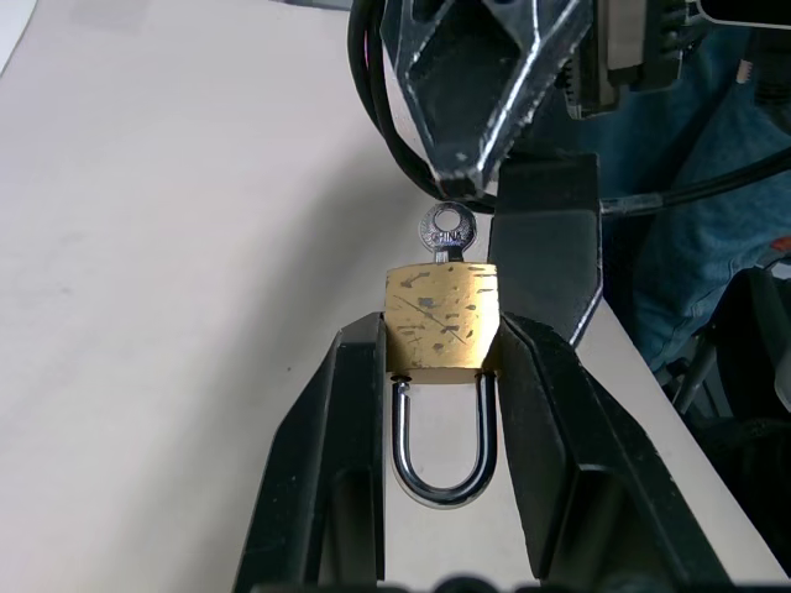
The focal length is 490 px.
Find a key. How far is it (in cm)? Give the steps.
Position in the image: (445, 231)
Opposite edges: (419, 232), (476, 232)
Size in pixels = 476 - 419 = 57 px
Real size: about 1.2 cm
Distance = focal length * real size / size in pixels = 490 * 1.2 / 57 = 10.3 cm
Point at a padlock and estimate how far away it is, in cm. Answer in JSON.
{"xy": [443, 315], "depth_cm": 9.3}
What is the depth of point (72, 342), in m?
0.197
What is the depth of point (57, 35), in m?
0.346
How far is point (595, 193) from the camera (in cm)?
13.0
